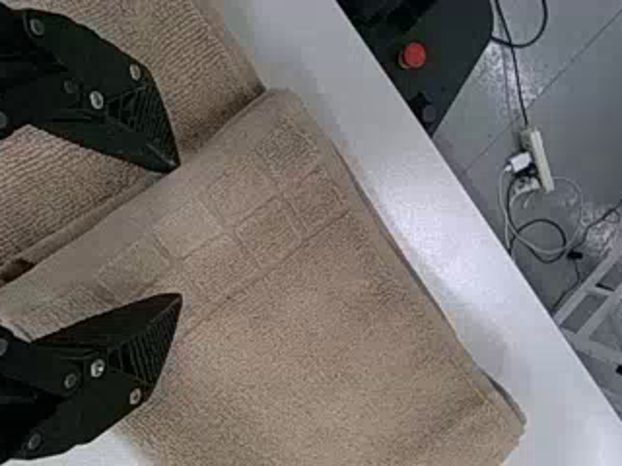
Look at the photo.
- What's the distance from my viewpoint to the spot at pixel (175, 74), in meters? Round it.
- I'd say 0.2 m.
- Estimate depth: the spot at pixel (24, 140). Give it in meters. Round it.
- Depth: 0.2 m.
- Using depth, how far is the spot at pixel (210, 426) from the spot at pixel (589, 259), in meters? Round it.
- My estimate is 1.6 m.
